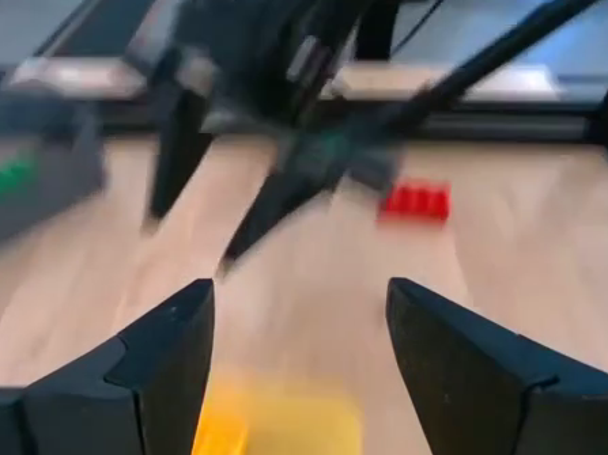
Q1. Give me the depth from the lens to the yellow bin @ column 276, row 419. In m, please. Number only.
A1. 0.253

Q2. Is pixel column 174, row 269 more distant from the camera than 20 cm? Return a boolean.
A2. True

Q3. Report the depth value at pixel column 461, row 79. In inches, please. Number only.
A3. 18.0

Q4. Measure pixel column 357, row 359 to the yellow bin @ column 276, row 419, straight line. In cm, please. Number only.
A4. 8.7

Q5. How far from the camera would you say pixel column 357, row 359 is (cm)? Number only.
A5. 32.0

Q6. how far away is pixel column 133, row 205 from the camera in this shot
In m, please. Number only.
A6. 0.418

